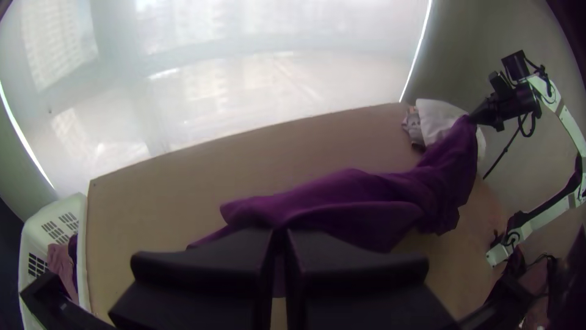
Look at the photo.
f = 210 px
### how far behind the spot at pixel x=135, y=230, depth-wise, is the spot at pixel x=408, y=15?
12.4 inches.

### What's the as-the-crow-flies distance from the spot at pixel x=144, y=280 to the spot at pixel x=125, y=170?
22.1 inches.

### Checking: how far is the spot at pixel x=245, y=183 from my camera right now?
17.8 inches.

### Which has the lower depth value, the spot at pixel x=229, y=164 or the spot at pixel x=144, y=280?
The spot at pixel x=144, y=280.

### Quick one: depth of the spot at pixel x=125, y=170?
17.9 inches.

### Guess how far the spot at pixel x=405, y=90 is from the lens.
41.3 inches.

